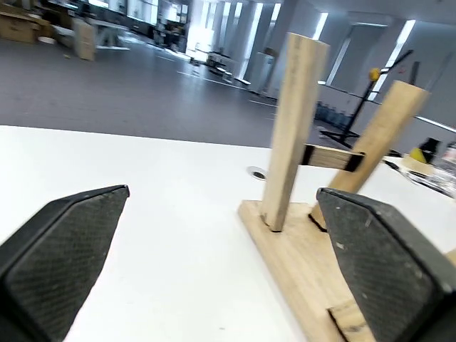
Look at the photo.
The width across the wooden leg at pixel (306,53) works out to 3.7 centimetres.
